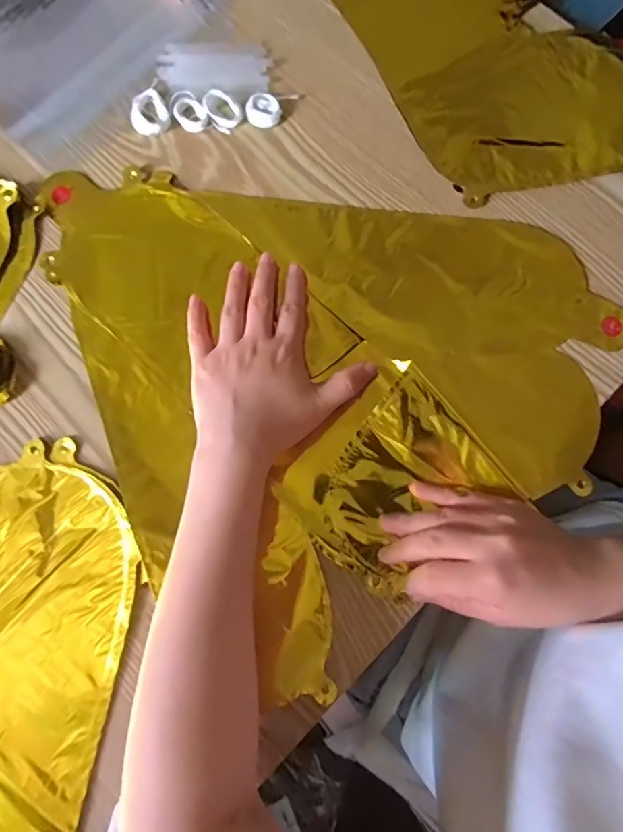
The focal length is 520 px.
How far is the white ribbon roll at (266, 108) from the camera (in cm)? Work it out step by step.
Opposite edges: (244, 110), (282, 110)
True size ≈ 3.0 cm
Apparent size = 282 - 244 = 38 px
Distance from the camera = focal length * true size / apparent size = 520 * 3.0 / 38 = 41.1 cm
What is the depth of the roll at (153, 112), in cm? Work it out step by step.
Opposite edges: (149, 87), (149, 137)
True size ≈ 3.9 cm
Apparent size = 137 - 87 = 50 px
Distance from the camera = focal length * true size / apparent size = 520 * 3.9 / 50 = 40.6 cm
